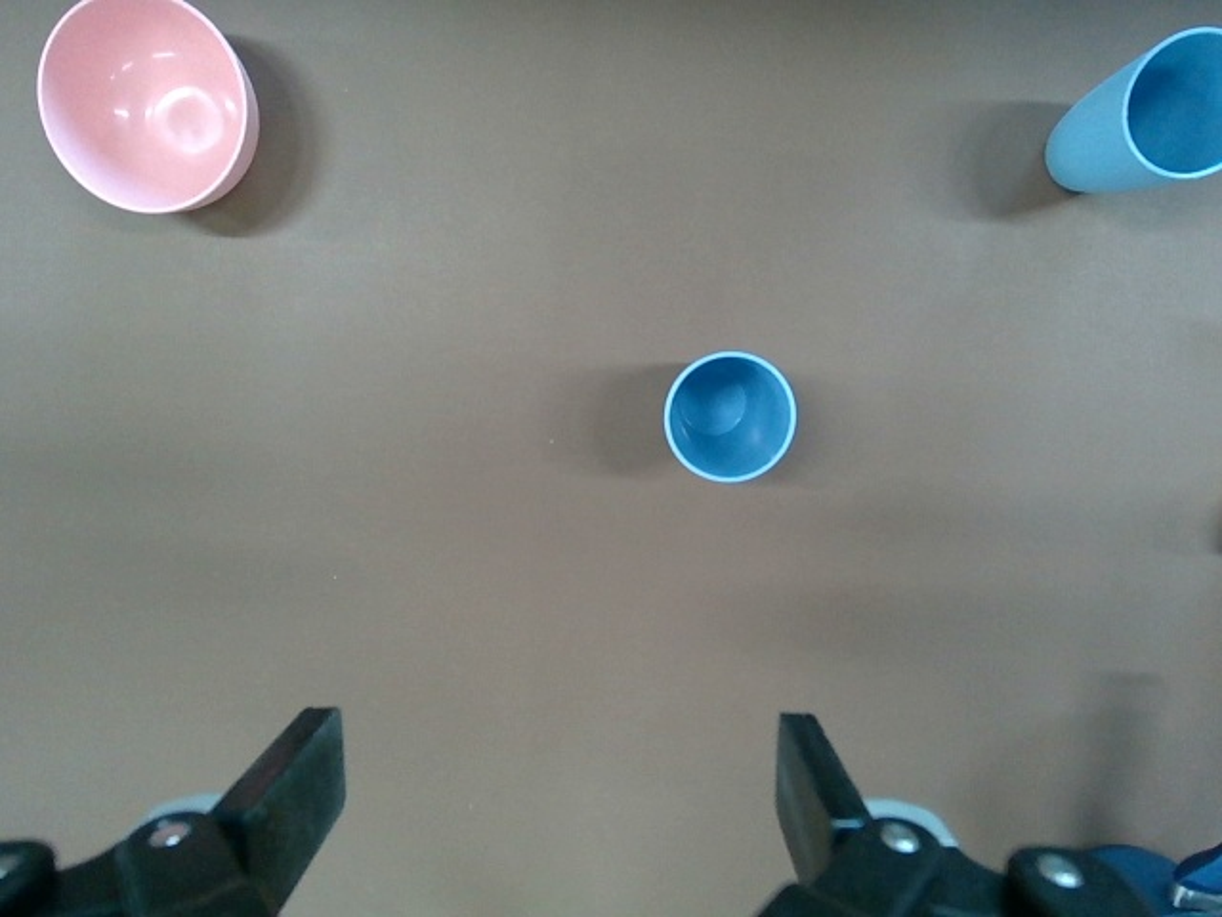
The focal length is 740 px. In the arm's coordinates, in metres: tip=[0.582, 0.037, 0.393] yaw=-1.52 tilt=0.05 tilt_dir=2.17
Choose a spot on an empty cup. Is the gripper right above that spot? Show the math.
Empty cup: pixel (730, 417)
Spot straight below the gripper: (617, 467)
Offset right in the image ≈ 0.084 m
Offset up in the image ≈ 0.037 m
Image right, in the arm's axes = (cos(yaw), sin(yaw)) = (cos(-1.52), sin(-1.52)) = (0.051, -0.999)
Image up, in the arm's axes = (-sin(yaw), cos(yaw)) = (0.999, 0.051)
Move = offset right × image right + offset up × image up = 0.084 × (0.051, -0.999) + 0.037 × (0.999, 0.051) = (0.041, -0.082) m
Goal = tip + move = (0.582, 0.037) + (0.041, -0.082) = (0.623, -0.045) m
Length of the move = √(0.041² + (-0.082)²) = 0.092 m
Lined up (within 0.02 m)? 0.092 ≥ 0.02, so no
